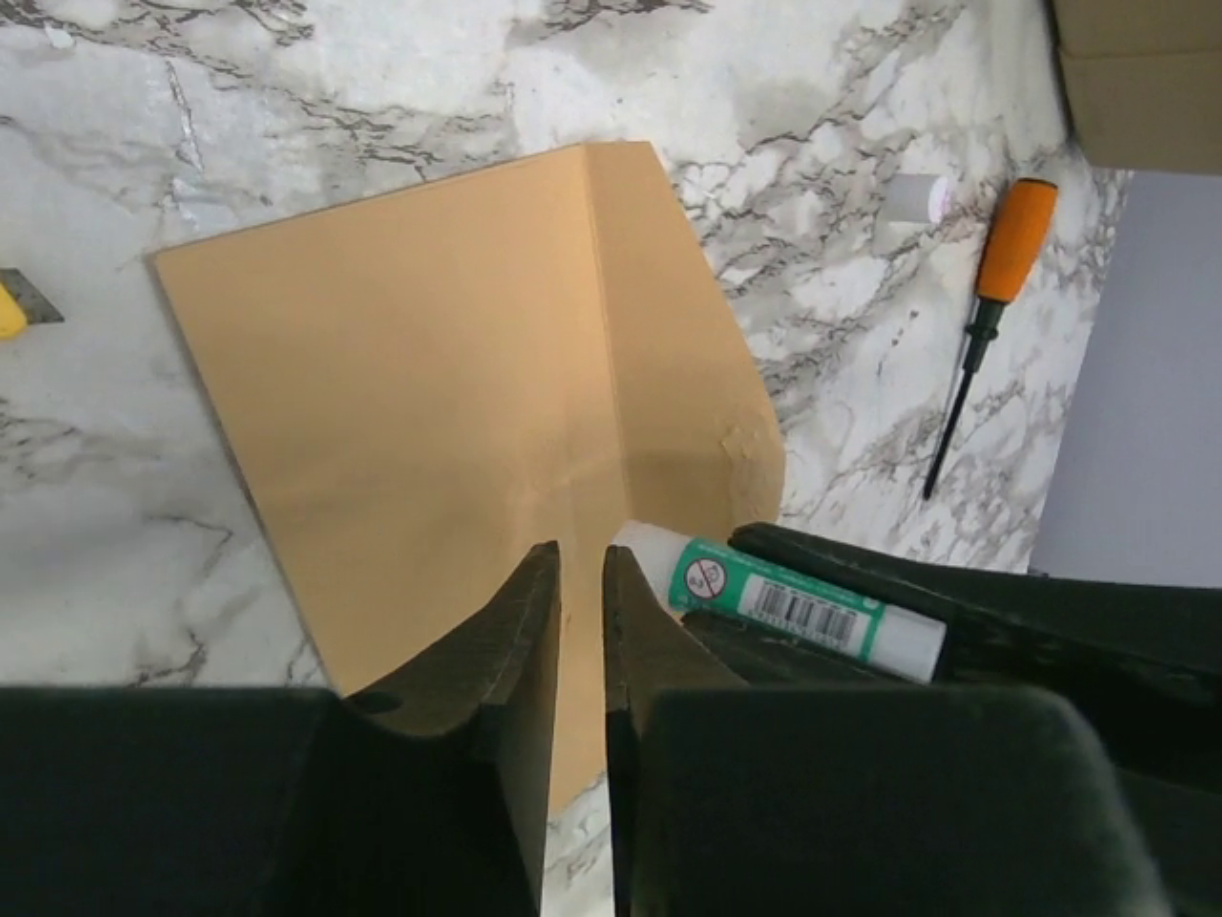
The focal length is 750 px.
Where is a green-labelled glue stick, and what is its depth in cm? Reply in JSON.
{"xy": [694, 574], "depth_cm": 17.7}
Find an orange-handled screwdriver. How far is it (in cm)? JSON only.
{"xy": [1020, 228], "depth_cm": 40.1}
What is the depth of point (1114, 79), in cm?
39.9
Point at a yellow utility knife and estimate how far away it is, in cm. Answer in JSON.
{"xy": [23, 306], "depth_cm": 12.1}
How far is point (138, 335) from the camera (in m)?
0.139
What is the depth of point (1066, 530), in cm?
72.5
